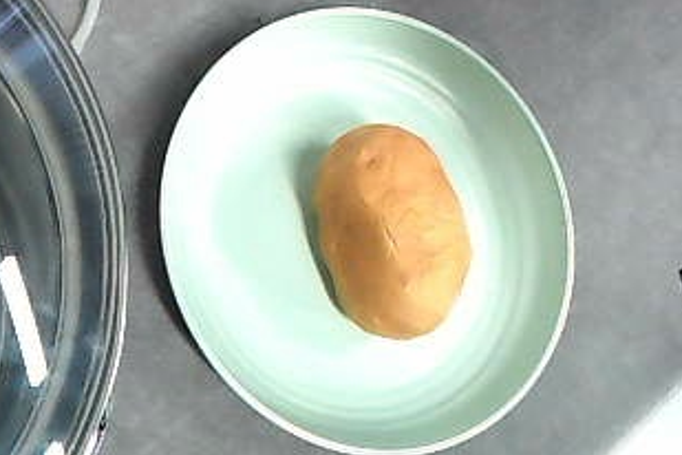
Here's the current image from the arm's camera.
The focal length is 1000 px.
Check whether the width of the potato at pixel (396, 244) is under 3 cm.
no
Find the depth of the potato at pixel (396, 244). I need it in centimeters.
Depth: 42.1 cm.
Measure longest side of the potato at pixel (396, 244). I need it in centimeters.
Roughly 9.5 cm.
